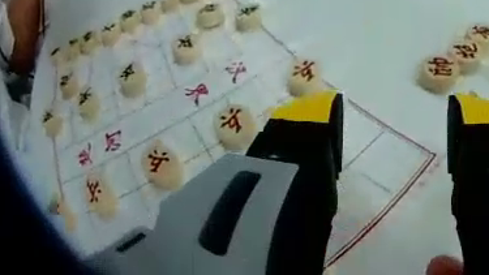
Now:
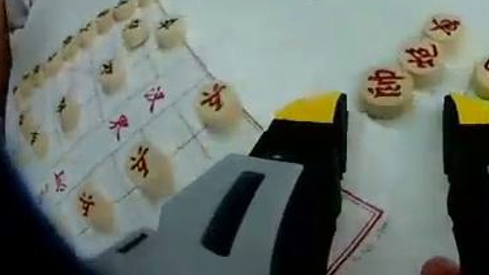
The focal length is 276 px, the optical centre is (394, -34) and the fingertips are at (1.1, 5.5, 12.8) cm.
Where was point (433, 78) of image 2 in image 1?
[473, 67]
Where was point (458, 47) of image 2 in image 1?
out of view
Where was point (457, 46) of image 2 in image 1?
out of view
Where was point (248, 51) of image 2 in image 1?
[325, 39]
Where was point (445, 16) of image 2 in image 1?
[483, 25]
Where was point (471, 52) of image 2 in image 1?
out of view
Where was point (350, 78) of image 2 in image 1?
[410, 63]
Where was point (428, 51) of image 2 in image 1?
[470, 47]
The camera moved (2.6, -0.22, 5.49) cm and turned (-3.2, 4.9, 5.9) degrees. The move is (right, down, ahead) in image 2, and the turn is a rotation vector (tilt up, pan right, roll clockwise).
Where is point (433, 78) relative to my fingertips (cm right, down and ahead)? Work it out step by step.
Same point in image 1: (473, 67)
Lens distortion: large, but it mostly cancels out here
Without the rotation = (473, 67) rotated by (3.2, -4.9, -5.9) degrees = (456, 41)
Parallax in y = 41 - 78 = -37 px
Pixels from centre = 41 - (-34) = 75 px
Depth = (focal length * move down - pixels from centre * move ahead) / parallax = (276 * (-0.22) - 75 * 5.49) / (-37) = (-60.72 - 411.75) / (-37) = -472.47 / (-37) = 12.8 cm
Right of the camera ≈ 2.0 cm
Down from the camera ≈ 5.5 cm
Offset = (right, down, depth) - fingertips = (2.0, 5.5, 12.8) - (1.1, 5.5, 12.8) = (0.9, 0.0, 0.0) cm
Between the fingers? yes
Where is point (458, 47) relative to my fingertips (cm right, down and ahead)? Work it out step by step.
Same point in image 1: out of view, so can't triangulate
Estimated depth ≈ 15.3 cm
Right of the camera ≈ 3.7 cm
Down from the camera ≈ 4.7 cm
Offset = (right, down, depth) - fingertips = (3.7, 4.7, 15.3) - (1.1, 5.5, 12.8) = (2.6, -0.8, 2.5) cm
Between the fingers? no
